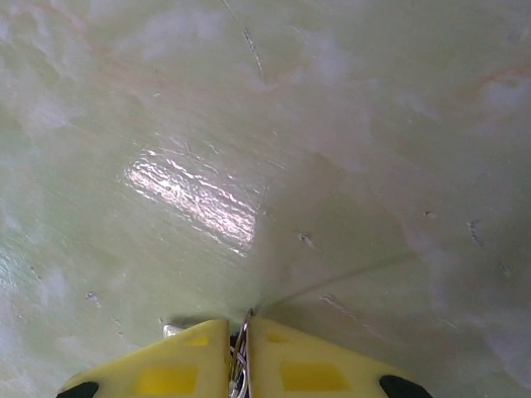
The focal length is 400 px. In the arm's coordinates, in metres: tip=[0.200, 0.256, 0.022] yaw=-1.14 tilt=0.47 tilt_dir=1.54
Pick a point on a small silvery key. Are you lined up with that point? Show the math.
Small silvery key: pixel (239, 373)
Spot straight below the gripper: (255, 314)
Error right in the picture ≈ 0.002 m
Error up in the picture ≈ -0.007 m
Picture right, in the arm's axes = (cos(yaw), sin(yaw)) = (cos(-1.14), sin(-1.14)) = (0.418, -0.909)
Picture up, in the arm's axes = (-sin(yaw), cos(yaw)) = (0.909, 0.418)
Move = error right * picture right + error up * picture up = 0.002 * (0.418, -0.909) + (-0.007) * (0.909, 0.418) = (-0.006, -0.005) m
Goal = tip + move = (0.200, 0.256) + (-0.006, -0.005) = (0.194, 0.251) m
Length of the move = sqrt((-0.006)^2 + (-0.005)^2) = 0.008 m
Lined up (within 0.02 m)? 0.008 < 0.02, so yes
